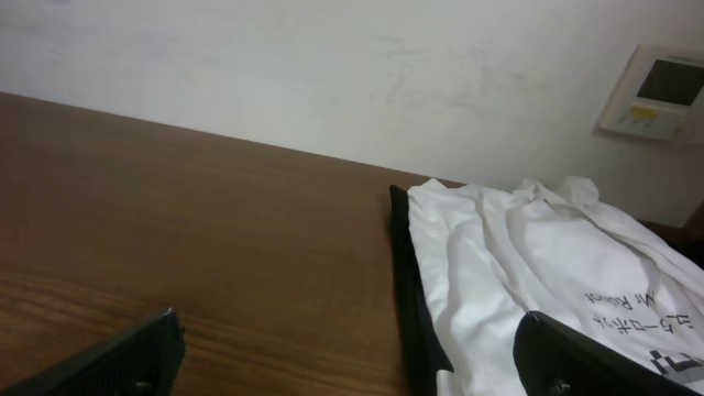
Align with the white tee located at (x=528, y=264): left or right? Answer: right
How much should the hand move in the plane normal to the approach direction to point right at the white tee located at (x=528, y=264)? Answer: 19.1 cm to the right, 15.2 cm down
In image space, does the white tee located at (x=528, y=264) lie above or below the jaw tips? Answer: above
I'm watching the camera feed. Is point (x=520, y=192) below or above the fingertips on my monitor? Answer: above
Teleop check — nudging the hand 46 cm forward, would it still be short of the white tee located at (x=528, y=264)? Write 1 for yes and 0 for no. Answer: 0
